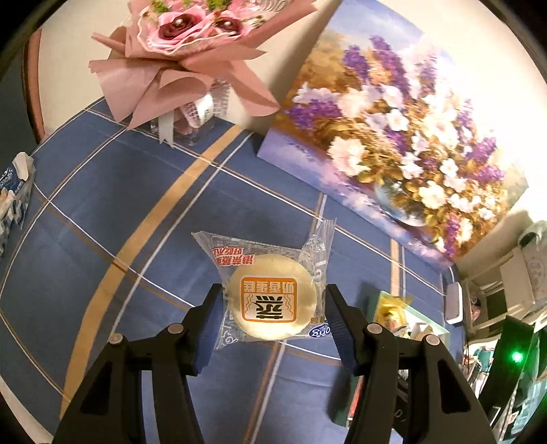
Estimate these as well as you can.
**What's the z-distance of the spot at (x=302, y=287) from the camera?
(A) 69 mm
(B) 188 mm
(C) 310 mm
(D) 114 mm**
(D)

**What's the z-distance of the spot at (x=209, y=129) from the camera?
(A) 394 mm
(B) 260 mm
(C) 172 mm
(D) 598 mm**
(A)

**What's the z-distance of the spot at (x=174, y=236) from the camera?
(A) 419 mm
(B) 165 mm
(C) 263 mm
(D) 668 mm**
(C)

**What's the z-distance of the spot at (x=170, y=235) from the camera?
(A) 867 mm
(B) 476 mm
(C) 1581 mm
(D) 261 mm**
(D)

